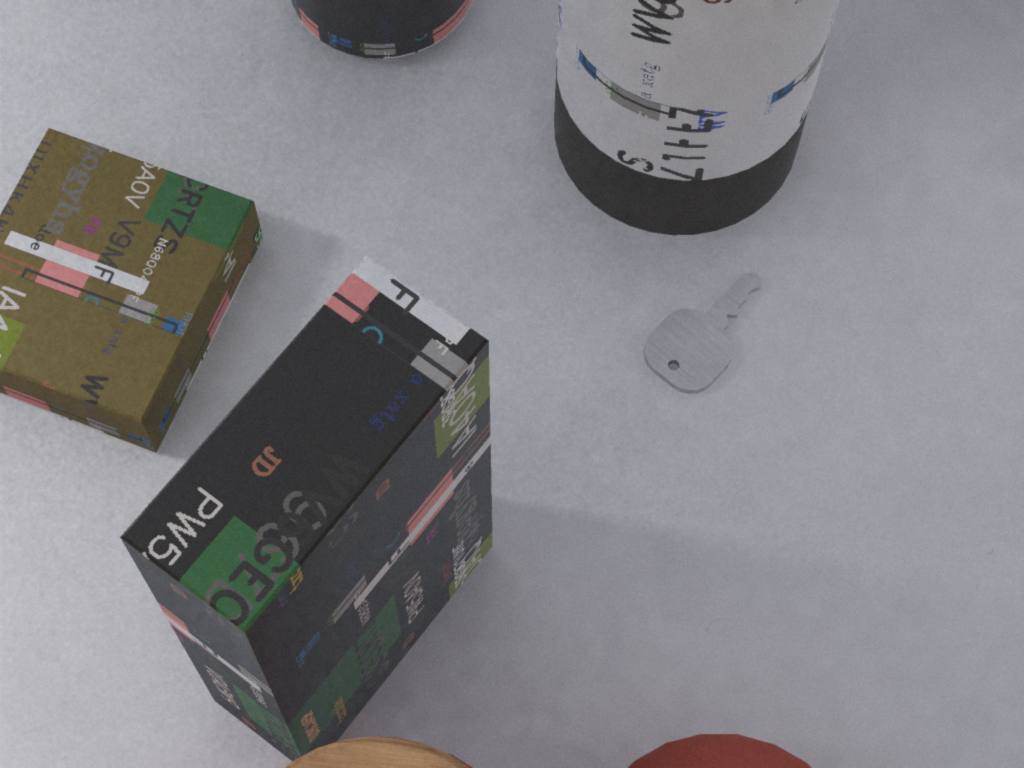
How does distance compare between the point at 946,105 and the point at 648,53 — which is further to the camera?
the point at 946,105

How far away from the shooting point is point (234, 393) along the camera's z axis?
660mm

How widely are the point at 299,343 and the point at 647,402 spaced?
0.659 ft

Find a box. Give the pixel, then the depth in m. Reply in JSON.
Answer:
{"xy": [328, 512], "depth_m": 0.468}

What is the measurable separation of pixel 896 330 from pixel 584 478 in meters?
0.121

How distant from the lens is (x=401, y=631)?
0.599m

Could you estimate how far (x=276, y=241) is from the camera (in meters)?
0.682

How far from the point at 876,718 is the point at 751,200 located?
18.2 centimetres

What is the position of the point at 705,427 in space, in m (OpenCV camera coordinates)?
(0.065, 0.015, 0.656)

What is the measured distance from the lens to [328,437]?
1.560ft

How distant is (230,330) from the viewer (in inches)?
26.34

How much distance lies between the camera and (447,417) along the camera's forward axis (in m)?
0.497

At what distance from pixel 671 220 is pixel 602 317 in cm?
4.1

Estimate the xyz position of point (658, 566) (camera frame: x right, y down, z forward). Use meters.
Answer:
(0.048, 0.060, 0.637)

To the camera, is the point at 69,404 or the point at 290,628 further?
the point at 69,404

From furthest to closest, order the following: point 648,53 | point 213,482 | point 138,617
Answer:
point 138,617 > point 648,53 > point 213,482

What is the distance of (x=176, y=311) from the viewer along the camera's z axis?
64.0 centimetres

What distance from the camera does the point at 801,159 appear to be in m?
0.696
